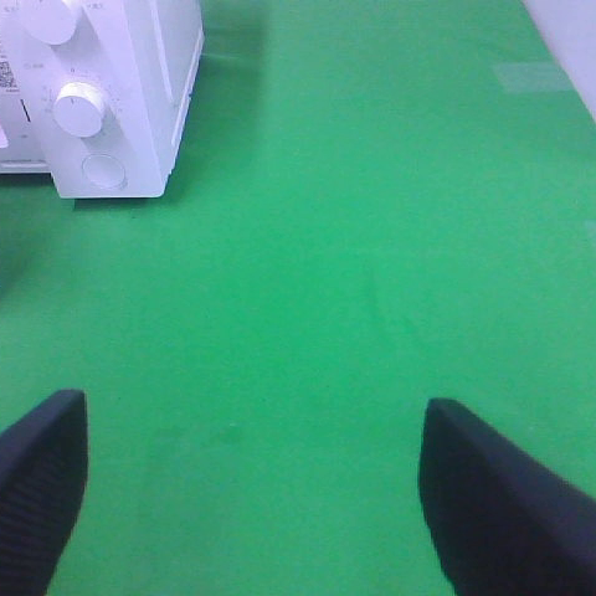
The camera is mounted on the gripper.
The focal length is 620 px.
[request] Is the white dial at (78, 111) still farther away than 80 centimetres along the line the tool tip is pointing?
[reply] nope
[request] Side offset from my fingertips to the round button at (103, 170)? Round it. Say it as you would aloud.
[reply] twelve centimetres to the left
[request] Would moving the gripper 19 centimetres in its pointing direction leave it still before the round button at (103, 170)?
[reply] yep
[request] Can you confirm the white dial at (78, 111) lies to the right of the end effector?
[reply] nope
